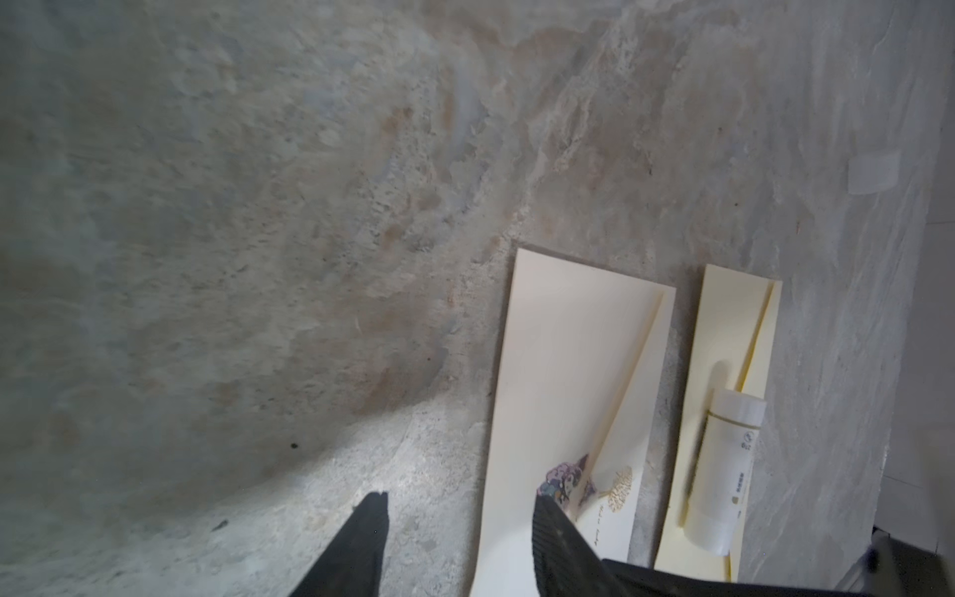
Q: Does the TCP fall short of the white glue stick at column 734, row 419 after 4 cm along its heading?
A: yes
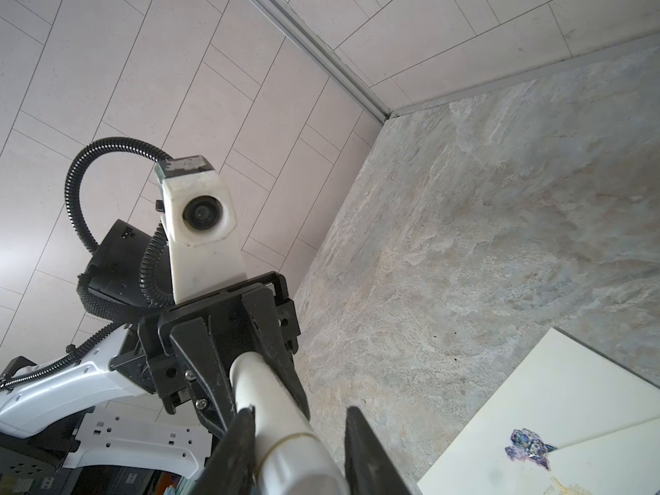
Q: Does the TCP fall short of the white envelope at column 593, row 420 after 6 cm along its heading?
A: yes
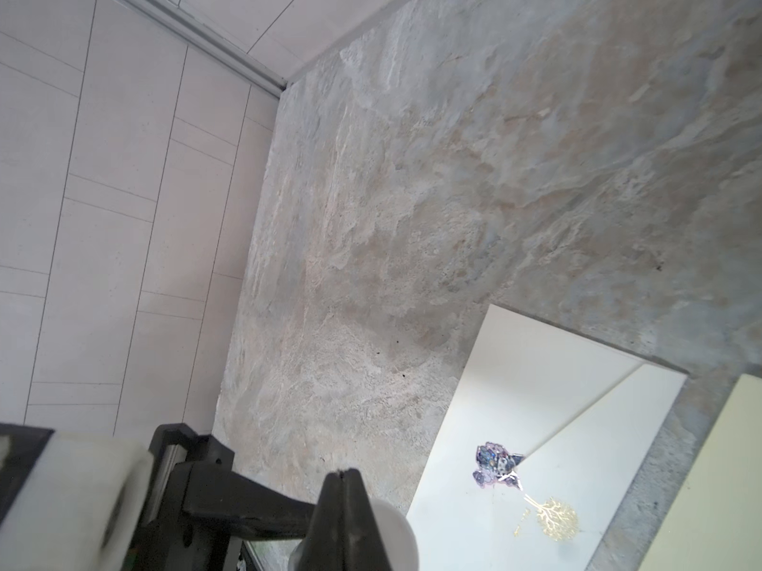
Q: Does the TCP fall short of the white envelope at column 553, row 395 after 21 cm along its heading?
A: no
